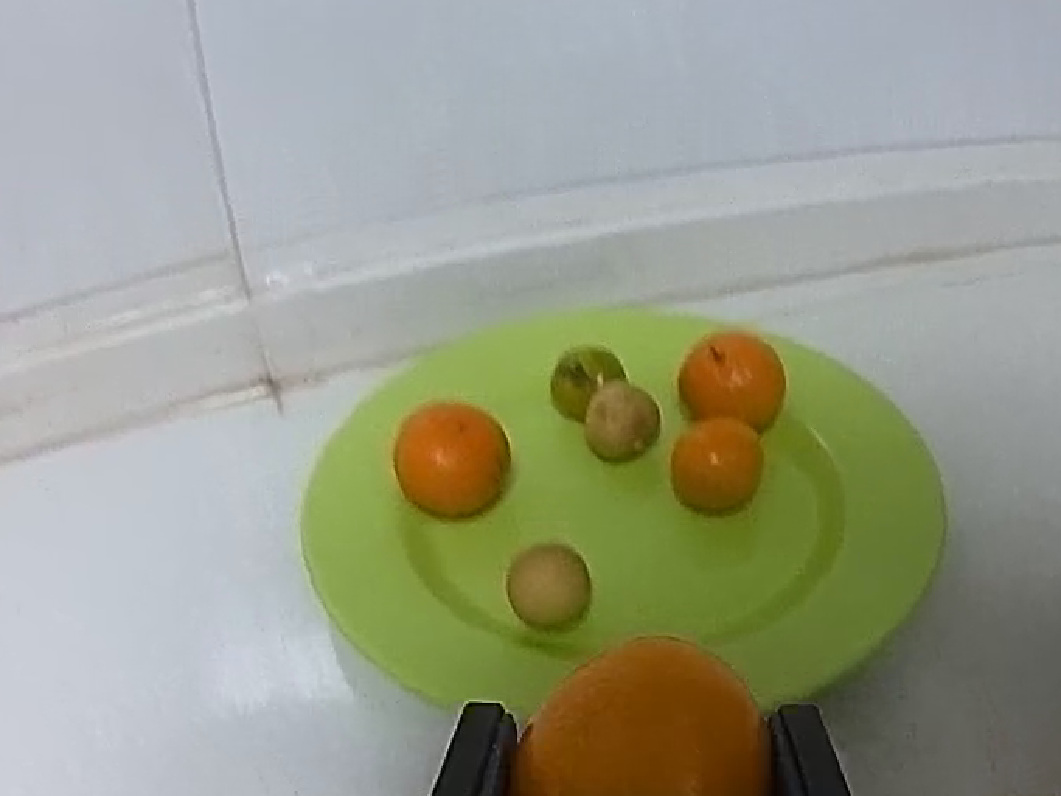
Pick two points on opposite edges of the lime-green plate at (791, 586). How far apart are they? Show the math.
True span ≈ 21.7 cm
Edge pixels: (301, 519), (942, 502)
Apparent span = √((942 - 301)² + (519 - 502)²) = 641 px
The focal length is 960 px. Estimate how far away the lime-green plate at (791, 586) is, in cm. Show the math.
Distance = focal length × true span / apparent span = 960 × 21.7 / 641 = 32.5 cm
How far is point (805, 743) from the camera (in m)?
0.105
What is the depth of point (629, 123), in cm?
41.0
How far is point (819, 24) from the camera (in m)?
0.410
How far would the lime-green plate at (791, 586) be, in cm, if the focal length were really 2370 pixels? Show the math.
Distance = focal length × true span / apparent span = 2370 × 21.7 / 641 = 80.2 cm
